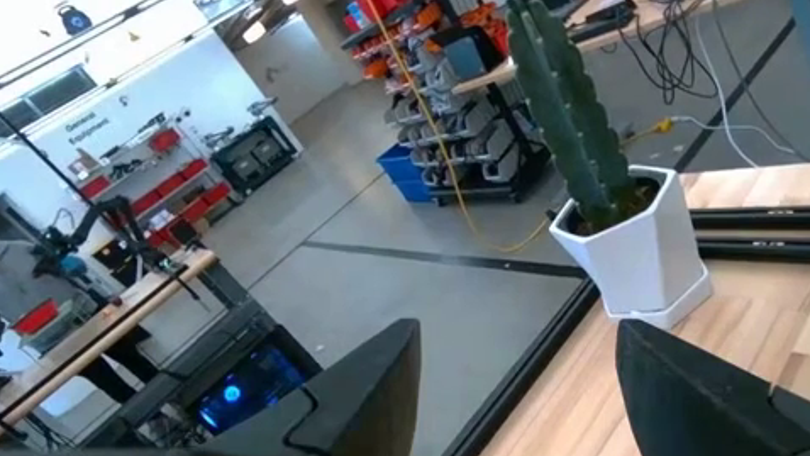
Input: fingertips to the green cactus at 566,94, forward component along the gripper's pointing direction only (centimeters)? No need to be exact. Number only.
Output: 44
